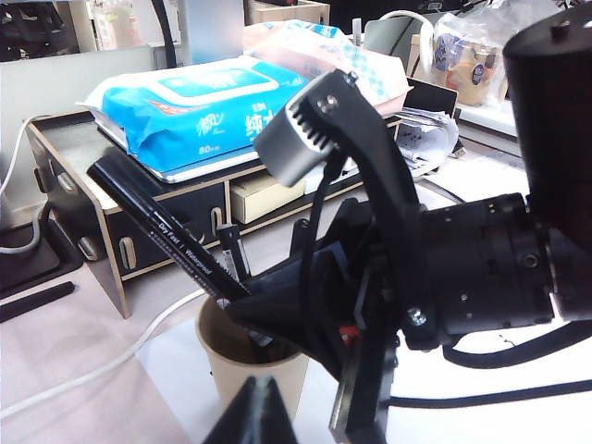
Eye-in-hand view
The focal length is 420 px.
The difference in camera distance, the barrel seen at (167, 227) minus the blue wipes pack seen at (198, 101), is -5.5 inches.
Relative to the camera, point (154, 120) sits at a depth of 12.9 inches.
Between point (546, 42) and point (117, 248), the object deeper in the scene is point (117, 248).
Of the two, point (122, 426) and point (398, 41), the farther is point (398, 41).
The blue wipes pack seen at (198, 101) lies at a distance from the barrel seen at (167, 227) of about 6.9 inches.
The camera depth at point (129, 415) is 11.6 inches.
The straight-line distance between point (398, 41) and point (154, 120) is 23.7 inches.
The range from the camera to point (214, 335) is 10.5 inches.
